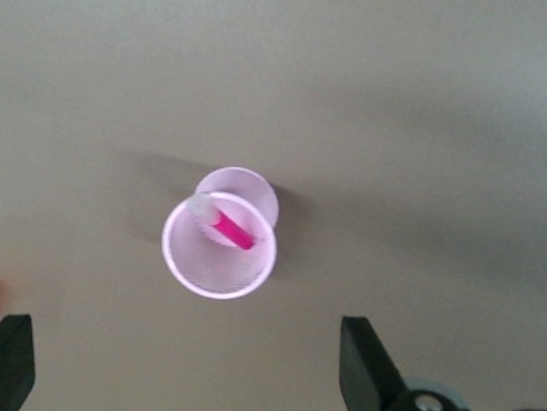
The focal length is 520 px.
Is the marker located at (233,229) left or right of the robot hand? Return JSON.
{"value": "right"}
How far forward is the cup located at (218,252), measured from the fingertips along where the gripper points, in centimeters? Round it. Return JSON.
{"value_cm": 32}
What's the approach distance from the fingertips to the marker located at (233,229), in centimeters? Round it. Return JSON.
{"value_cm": 29}
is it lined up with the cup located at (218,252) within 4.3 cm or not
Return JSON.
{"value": false}
